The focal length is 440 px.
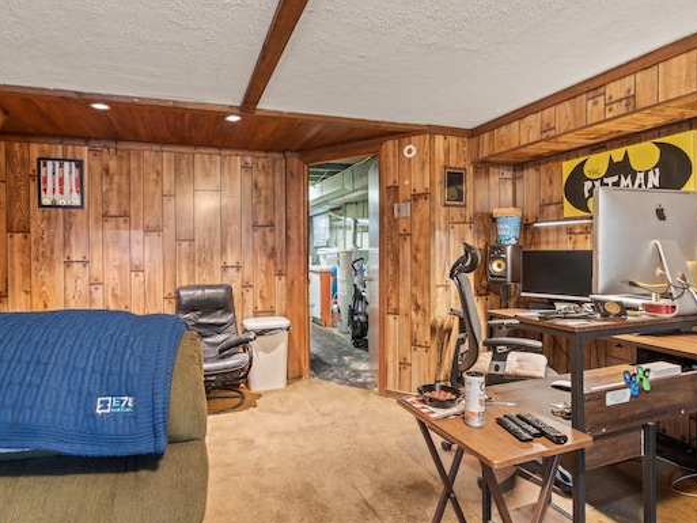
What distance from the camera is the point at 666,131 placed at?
291cm

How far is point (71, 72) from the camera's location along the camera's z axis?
263cm

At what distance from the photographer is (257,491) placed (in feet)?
7.86

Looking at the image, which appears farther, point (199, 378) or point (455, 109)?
point (455, 109)

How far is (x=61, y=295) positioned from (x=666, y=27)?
4.72m

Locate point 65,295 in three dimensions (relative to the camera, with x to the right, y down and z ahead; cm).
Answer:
(-254, 31, 393)

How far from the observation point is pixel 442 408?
1.59m

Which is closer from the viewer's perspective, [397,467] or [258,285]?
[397,467]

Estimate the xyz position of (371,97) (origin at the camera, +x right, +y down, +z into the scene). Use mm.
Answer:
(161, -1157, 3109)

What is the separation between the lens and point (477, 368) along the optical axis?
298 cm

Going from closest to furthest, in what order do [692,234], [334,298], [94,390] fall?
[94,390], [692,234], [334,298]

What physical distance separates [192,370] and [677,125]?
10.7ft

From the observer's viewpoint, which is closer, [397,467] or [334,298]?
[397,467]

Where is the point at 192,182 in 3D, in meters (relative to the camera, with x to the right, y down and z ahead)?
(-1.52, -0.76, 4.26)

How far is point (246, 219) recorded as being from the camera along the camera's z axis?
14.6 feet

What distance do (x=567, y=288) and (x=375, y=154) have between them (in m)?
2.02

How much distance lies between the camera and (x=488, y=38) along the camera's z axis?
228cm

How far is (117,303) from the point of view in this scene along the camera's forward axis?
4.07m

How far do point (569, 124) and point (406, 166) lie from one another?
1.34 m

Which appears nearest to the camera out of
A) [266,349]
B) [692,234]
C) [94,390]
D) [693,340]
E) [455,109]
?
[94,390]

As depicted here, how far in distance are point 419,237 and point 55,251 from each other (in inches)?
127

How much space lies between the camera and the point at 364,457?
9.11 ft

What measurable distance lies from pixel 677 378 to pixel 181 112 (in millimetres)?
3322
